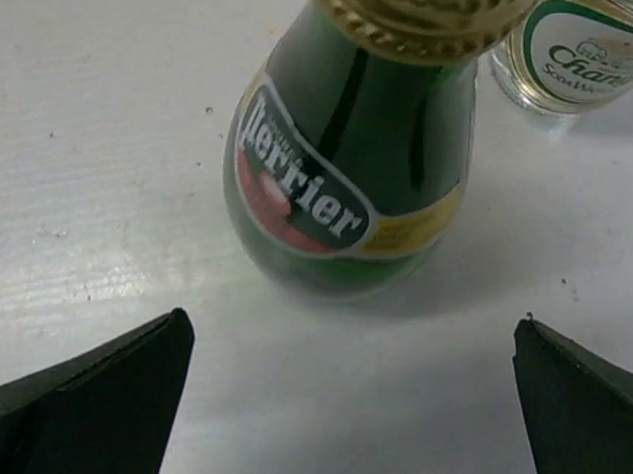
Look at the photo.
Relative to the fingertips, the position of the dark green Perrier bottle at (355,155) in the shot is higher.
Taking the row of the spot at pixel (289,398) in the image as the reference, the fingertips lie above it.
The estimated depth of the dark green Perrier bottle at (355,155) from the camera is 10 cm.
